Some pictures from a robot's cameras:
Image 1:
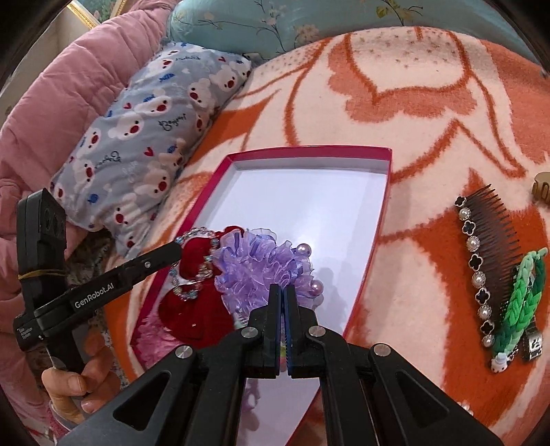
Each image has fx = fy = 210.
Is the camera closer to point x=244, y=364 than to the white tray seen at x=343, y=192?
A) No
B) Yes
B) Yes

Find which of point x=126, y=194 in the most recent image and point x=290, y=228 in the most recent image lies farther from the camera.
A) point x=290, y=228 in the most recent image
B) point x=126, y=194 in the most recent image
B) point x=126, y=194 in the most recent image

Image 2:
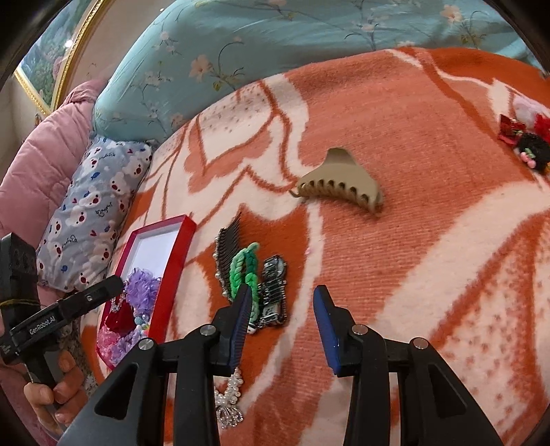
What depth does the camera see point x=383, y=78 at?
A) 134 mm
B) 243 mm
B) 243 mm

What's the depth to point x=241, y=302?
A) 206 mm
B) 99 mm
B) 99 mm

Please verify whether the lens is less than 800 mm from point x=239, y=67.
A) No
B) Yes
B) Yes

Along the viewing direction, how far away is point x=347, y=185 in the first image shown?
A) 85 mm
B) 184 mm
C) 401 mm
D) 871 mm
B) 184 mm

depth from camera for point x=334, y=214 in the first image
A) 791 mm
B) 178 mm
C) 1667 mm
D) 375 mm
B) 178 mm

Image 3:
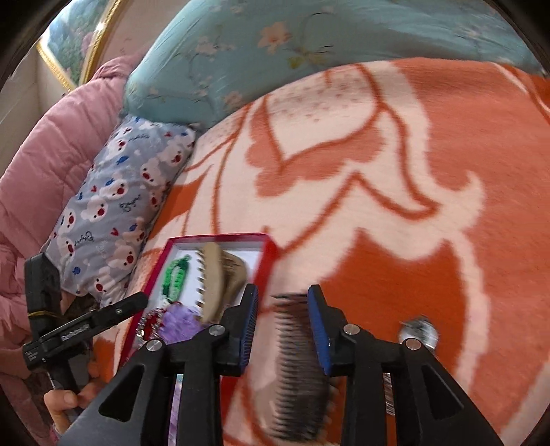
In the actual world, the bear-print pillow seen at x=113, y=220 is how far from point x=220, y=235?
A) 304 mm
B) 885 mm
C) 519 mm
A) 304 mm

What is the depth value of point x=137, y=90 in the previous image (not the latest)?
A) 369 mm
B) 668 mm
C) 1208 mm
A) 369 mm

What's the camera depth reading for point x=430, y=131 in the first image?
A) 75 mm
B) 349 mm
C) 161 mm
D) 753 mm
C) 161 mm

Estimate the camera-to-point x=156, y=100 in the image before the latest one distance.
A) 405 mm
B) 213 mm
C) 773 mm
A) 405 mm

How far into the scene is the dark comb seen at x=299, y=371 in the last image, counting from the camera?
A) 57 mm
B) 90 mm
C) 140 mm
C) 140 mm

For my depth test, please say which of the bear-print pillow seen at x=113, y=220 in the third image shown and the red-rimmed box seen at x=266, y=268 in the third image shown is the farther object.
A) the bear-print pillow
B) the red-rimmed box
A) the bear-print pillow

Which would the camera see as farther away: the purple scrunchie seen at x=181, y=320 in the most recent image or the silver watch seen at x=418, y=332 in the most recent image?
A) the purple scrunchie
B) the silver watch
A) the purple scrunchie

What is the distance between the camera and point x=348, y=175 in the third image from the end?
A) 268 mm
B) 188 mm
B) 188 mm

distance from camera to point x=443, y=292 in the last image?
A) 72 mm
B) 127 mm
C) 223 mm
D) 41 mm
B) 127 mm

